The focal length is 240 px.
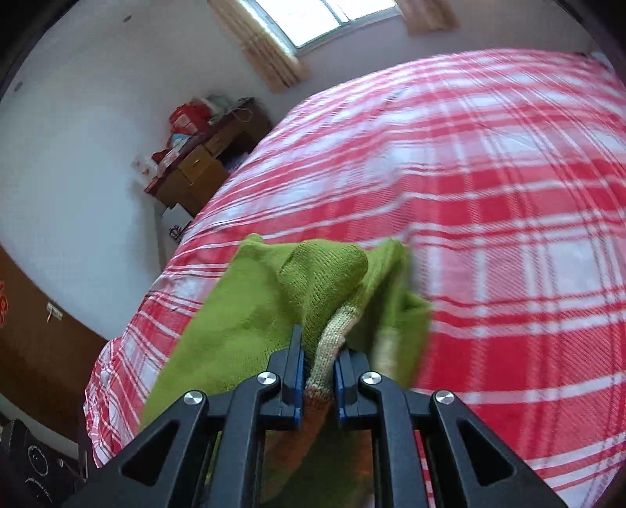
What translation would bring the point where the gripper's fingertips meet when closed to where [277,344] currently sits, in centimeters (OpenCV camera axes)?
(-2.9, 2.1, 4.6)

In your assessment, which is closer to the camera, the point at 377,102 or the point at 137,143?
the point at 377,102

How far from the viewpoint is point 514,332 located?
11.2 centimetres

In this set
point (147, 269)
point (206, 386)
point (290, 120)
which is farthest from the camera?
point (147, 269)

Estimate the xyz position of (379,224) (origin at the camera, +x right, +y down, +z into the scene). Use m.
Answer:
(0.065, -0.045, 0.234)

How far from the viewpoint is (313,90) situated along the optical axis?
168.1cm

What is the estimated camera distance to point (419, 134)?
29.6 centimetres

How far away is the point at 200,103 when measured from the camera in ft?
5.705

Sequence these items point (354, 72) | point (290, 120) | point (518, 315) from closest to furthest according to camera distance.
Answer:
point (518, 315) < point (290, 120) < point (354, 72)

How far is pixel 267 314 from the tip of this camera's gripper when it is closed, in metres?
0.077

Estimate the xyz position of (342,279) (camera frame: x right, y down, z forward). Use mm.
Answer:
(15, 5, 123)

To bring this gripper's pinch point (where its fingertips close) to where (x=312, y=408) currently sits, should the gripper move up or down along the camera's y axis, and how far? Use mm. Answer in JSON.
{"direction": "down", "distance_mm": 26}

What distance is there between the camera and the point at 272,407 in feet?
0.226

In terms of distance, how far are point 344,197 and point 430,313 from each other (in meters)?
0.195

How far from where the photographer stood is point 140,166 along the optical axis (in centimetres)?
145.2

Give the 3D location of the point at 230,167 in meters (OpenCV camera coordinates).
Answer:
(-0.713, -0.854, 1.823)

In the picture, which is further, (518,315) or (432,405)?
(518,315)

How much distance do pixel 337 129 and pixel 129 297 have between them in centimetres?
197.4

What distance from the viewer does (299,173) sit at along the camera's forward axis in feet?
1.395

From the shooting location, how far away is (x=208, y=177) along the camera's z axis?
1.584 metres

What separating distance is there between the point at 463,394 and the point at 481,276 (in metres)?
0.086

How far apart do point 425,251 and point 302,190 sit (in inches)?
9.84

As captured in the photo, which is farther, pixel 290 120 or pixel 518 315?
pixel 290 120

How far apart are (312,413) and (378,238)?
170mm

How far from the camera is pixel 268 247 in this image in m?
0.241

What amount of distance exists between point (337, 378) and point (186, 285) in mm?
400

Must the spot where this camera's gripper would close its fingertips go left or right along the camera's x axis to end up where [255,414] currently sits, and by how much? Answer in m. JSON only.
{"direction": "left", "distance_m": 0.019}
